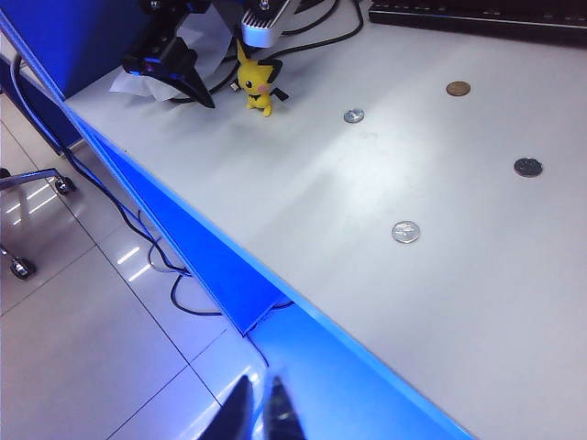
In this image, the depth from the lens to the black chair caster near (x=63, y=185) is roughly 1655 mm.
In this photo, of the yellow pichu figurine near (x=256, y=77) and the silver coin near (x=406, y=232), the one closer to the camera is the silver coin.
